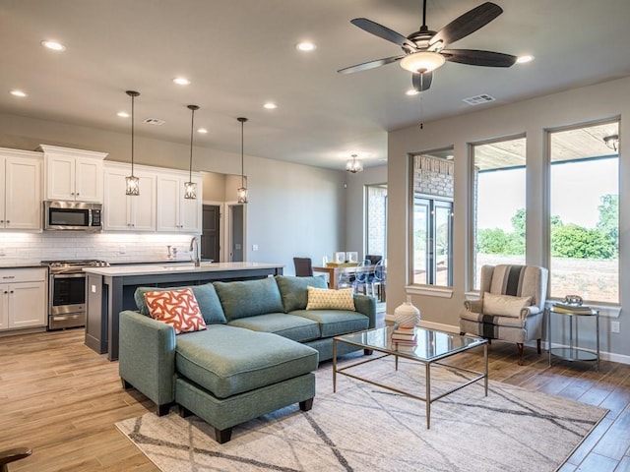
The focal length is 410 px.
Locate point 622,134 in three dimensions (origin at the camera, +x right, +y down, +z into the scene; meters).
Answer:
(3.22, -1.07, 4.29)

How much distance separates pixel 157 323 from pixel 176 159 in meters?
4.79

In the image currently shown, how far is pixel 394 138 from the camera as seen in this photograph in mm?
6363

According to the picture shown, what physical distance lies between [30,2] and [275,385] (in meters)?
3.20

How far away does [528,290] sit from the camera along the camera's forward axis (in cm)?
462

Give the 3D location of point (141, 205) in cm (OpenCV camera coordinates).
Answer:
(-276, -49, 652)

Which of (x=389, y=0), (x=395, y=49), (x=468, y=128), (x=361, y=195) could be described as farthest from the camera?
(x=361, y=195)

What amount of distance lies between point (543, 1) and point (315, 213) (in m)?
6.84

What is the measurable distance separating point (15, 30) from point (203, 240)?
6.15 metres

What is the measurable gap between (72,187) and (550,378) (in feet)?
20.4

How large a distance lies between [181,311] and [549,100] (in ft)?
15.2

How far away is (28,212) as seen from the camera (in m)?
5.46

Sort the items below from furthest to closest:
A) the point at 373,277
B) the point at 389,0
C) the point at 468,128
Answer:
the point at 373,277, the point at 468,128, the point at 389,0

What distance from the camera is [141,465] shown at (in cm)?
229

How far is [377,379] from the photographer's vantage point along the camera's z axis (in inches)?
146

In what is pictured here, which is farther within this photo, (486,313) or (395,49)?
(486,313)

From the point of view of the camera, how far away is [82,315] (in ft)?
18.7

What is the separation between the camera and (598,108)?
442 cm

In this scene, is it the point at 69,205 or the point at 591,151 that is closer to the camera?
the point at 591,151

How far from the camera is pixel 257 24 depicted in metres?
3.22

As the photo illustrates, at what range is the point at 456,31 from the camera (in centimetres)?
249

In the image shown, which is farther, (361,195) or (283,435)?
(361,195)

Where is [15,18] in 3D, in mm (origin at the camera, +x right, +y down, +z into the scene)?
(-2282, -1660, 3121)
